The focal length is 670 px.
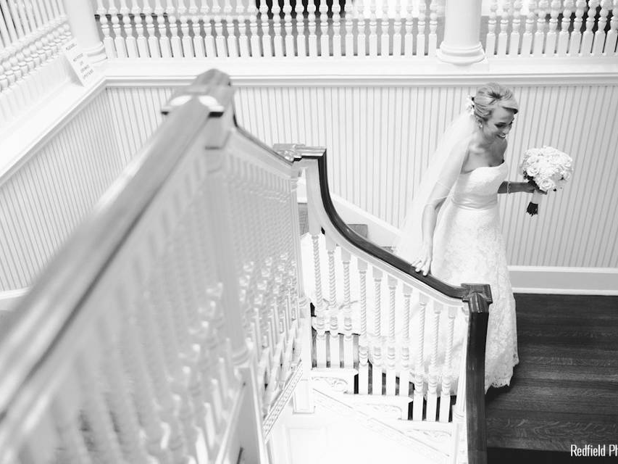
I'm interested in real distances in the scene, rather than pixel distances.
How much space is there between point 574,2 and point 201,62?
10.5ft

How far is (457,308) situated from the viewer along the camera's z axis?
3.91 meters

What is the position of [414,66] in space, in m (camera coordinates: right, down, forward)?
(0.89, -1.39, 5.62)

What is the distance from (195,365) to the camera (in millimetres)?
1777

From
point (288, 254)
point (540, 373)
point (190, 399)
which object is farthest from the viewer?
point (540, 373)

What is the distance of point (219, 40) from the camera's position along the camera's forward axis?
5865 mm

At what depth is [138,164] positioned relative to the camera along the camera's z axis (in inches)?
56.2

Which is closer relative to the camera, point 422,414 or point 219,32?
point 422,414

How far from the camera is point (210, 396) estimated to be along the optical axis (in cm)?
192

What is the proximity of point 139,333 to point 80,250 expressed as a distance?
15.0 inches

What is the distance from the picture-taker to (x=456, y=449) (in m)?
4.02

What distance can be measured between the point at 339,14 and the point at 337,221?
106 inches

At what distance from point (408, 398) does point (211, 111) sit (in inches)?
113

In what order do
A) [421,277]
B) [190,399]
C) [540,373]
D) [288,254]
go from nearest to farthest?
1. [190,399]
2. [288,254]
3. [421,277]
4. [540,373]

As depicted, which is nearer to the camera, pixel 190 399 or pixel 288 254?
pixel 190 399

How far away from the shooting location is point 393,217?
6.30 metres

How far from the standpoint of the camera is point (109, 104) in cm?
602

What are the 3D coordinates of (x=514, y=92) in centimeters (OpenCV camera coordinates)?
(171, -116, 555)

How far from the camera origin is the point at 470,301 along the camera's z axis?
377cm

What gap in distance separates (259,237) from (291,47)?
363 centimetres

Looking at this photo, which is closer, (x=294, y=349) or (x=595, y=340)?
(x=294, y=349)

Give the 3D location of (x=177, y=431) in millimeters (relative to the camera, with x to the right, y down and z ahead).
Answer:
(-325, 492, 1661)

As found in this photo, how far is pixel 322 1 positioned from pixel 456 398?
3279 mm
